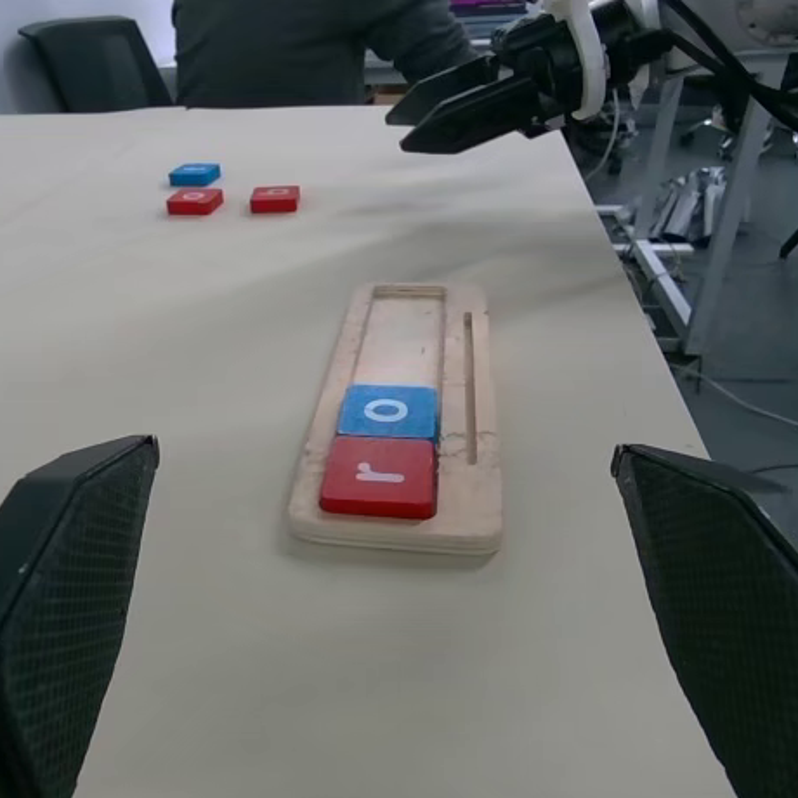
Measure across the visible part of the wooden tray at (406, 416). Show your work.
Physical span ≈ 5.7 cm
Edge pixels: (316, 410), (494, 422)
Span in pixels = √((494 - 316)² + (422 - 410)²) = 178 px
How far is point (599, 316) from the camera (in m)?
0.281
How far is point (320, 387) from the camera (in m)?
0.245
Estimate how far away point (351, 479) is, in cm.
18.5
